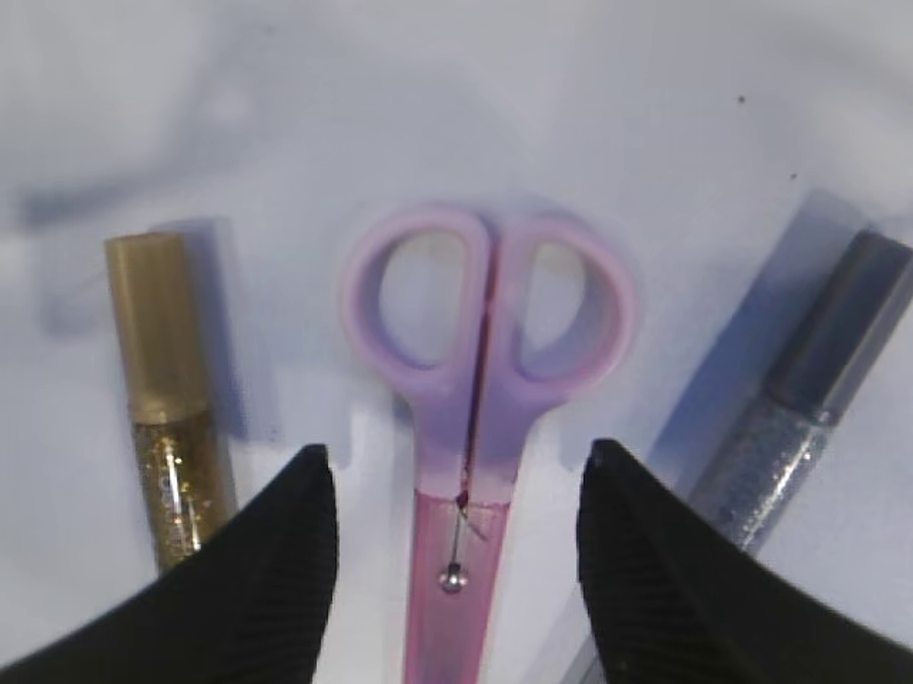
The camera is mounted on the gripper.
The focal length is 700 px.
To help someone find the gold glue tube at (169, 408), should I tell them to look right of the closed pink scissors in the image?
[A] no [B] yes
[A]

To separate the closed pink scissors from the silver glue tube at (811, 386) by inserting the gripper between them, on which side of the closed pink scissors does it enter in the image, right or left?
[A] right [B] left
[A]

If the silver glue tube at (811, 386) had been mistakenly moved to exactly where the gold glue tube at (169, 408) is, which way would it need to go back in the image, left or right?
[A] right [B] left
[A]

